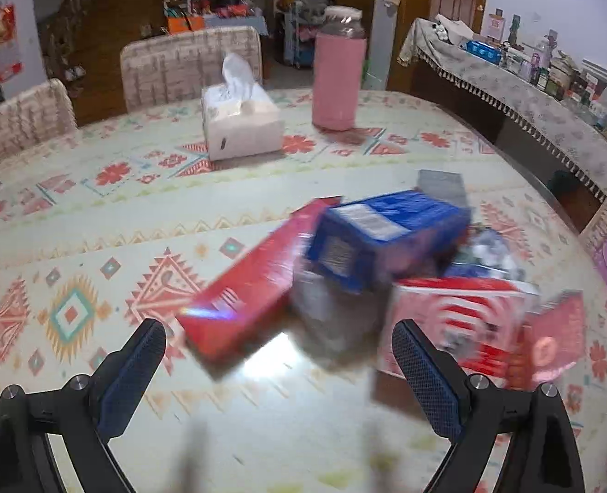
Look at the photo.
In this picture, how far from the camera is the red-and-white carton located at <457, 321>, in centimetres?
13.1
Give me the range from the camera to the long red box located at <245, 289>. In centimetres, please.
17.3
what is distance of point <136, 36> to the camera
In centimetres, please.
217.9
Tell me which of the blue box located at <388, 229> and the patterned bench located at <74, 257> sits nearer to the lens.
blue box
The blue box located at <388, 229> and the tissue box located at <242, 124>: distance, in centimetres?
22.8
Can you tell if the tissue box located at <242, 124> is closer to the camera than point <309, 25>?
yes
